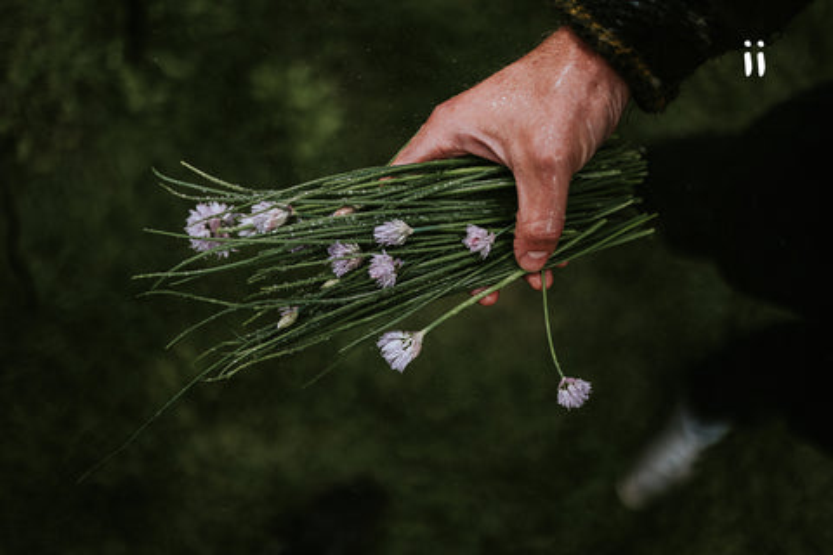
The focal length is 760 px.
Find the depth of the bunch of chives seen at [375, 248]. In millimeters, please. Just the number.
=> 436
Estimate the camera's range to the purple flower head seen at [209, 226]. In millimeters, please. Just the number.
=> 422
Say how far the purple flower head seen at [209, 226] is from the bunch of chives seen at [375, 248]. In millimeters, please. Just the number.
=> 94
How far does the spot at pixel [819, 389] lie from the point of view of this shot? In millimeters, please. Just the number.
=> 636
